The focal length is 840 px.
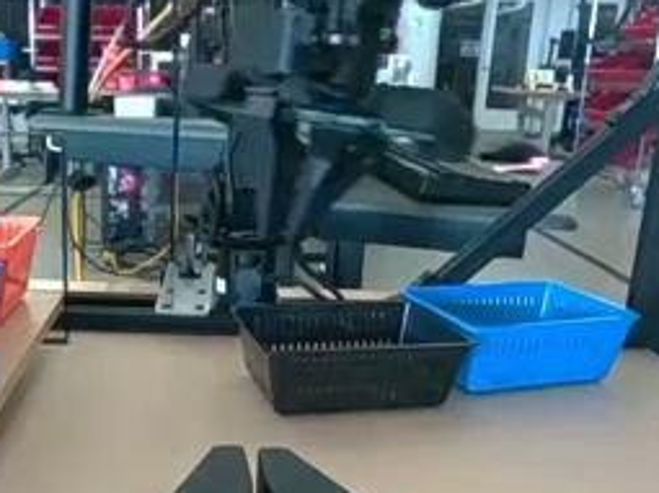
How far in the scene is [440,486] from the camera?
534 mm

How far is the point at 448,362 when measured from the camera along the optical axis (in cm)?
64.8

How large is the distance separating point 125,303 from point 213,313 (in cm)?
9.0

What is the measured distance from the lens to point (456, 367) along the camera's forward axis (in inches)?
25.77

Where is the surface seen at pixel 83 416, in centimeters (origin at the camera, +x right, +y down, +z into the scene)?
(-17.7, 12.3, 57.9)

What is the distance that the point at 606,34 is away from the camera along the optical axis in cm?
376.0

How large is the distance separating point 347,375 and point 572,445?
0.530 ft

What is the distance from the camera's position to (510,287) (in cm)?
79.6

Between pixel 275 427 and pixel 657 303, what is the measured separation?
0.401 metres

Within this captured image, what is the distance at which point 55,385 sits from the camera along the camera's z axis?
2.057ft

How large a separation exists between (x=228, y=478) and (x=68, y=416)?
525mm

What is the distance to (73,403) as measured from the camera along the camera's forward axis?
597 mm

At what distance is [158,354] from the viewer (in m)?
0.708

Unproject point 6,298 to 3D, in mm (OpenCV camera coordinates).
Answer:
(-253, 39, 627)

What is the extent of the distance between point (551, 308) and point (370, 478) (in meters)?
0.324

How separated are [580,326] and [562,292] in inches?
3.41

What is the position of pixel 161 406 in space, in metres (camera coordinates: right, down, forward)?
(-0.125, 0.119, 0.607)

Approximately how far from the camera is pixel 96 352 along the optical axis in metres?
0.704
